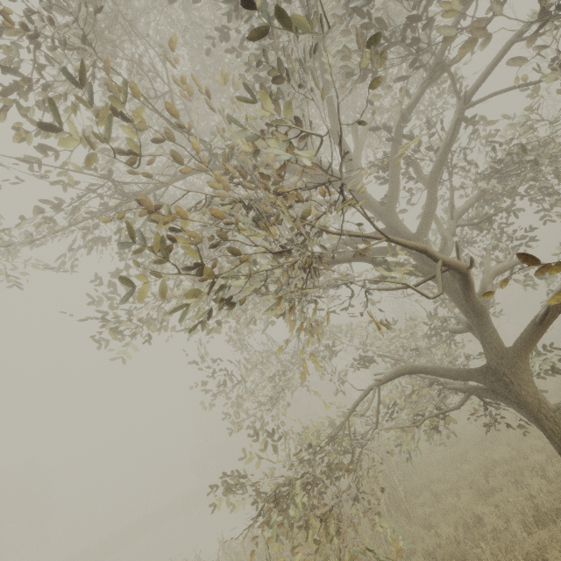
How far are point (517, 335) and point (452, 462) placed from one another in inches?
1338

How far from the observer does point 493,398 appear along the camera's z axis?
17.2 ft

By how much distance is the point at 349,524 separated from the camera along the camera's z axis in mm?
4844

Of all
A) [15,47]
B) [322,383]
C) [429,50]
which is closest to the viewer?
[15,47]

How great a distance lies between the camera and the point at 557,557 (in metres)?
4.93

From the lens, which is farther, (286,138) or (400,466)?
(400,466)

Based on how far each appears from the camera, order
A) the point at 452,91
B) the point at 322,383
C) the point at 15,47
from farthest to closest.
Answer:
1. the point at 322,383
2. the point at 452,91
3. the point at 15,47

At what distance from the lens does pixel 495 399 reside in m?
5.22

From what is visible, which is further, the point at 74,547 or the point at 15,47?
the point at 74,547

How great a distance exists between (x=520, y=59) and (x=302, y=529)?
8.47 m

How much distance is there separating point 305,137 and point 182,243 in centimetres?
158

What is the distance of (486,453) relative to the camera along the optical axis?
389 inches

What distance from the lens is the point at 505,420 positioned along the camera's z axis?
39.8 feet

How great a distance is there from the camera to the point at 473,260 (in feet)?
12.7

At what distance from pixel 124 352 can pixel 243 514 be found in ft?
79.7

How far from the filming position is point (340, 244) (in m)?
7.24

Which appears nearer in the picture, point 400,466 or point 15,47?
point 15,47

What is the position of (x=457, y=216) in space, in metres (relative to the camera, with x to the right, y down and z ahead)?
(4.24, -1.55, 6.73)

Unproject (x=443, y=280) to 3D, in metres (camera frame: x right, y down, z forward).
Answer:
(3.24, -0.01, 5.56)
